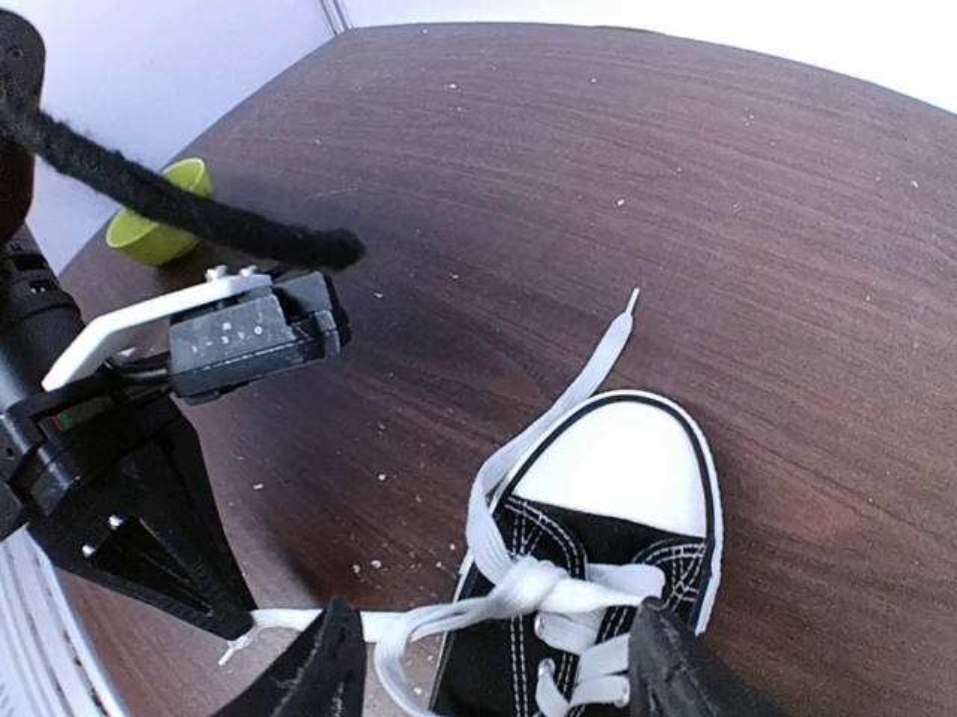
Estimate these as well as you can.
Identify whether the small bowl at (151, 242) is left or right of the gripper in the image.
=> left
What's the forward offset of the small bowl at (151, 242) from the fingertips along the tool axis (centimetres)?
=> 29cm
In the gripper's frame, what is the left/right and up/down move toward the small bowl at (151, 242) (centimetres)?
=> 28cm to the left and 3cm up
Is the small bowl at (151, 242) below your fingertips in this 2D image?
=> no
